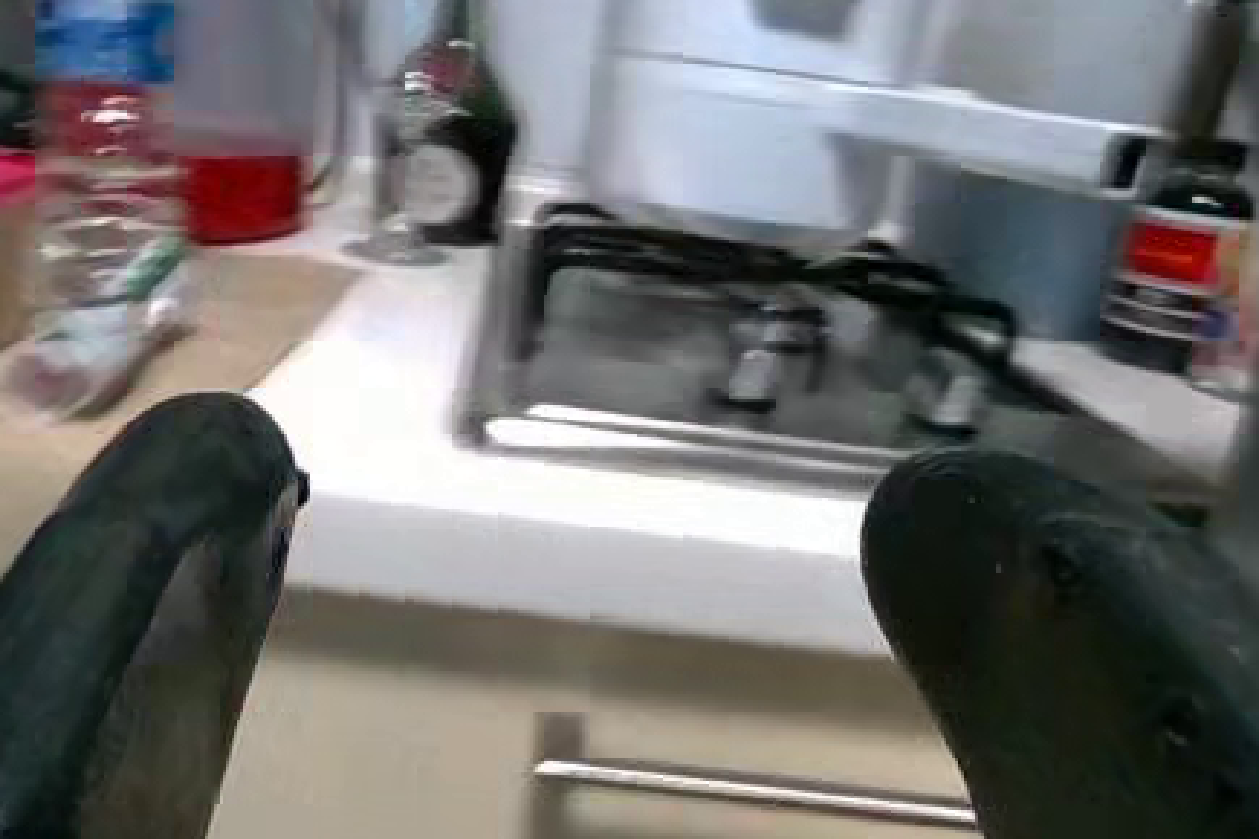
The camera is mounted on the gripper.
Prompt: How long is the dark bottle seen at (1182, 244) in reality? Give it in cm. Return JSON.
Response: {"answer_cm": 13.1}

